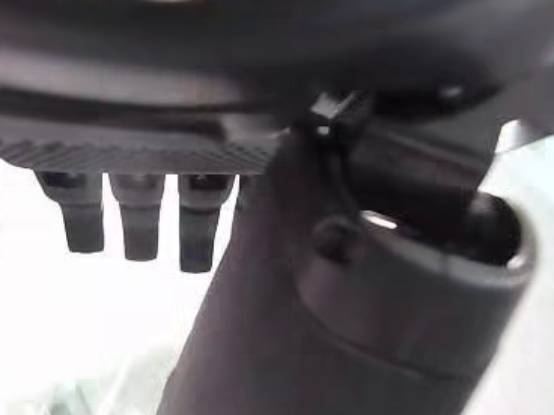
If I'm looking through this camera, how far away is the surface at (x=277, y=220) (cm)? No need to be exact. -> 6
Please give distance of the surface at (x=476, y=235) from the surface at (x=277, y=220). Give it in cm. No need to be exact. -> 3
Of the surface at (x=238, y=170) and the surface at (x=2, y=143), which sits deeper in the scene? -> surface at (x=238, y=170)
